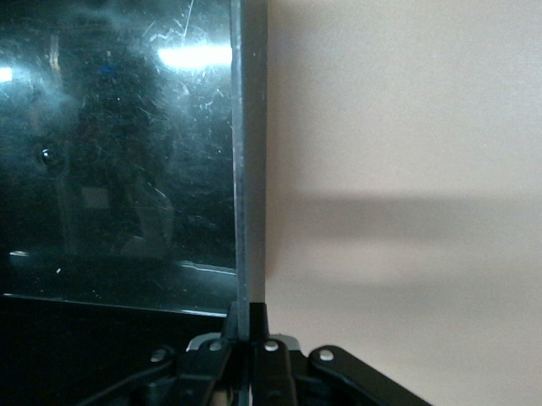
Give the depth of the spot seen at (248, 169) relative to the camera. Measure in mm.
127 millimeters.
If I'm looking through this camera, how far away is the spot at pixel (19, 134) (mm)?
I'd say 230 millimeters.
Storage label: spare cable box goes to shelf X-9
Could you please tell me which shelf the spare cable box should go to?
Shelf X-9.
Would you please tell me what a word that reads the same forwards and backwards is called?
A word that reads the same in both directions is called a palindrome.
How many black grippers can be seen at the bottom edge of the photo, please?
Just one.
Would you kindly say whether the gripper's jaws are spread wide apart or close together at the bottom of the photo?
The gripper's jaws are close together.
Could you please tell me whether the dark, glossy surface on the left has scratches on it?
Yes, it does.
